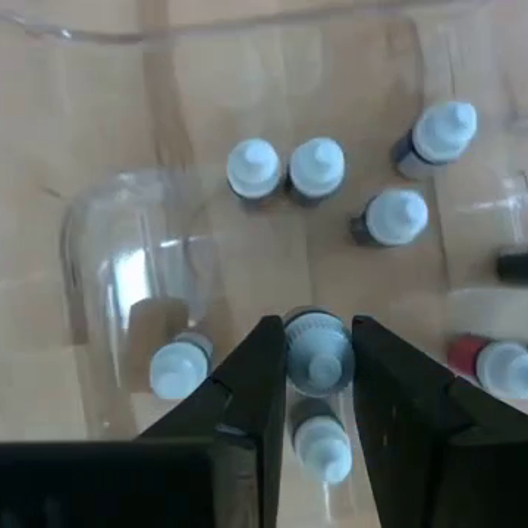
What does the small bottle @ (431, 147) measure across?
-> 1.8 centimetres
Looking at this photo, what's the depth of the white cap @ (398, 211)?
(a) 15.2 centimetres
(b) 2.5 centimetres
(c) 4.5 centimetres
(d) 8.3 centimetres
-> a
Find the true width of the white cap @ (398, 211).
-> 2.0 centimetres
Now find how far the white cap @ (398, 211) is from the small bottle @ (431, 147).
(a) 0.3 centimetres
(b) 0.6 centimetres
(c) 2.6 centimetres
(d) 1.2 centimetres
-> c
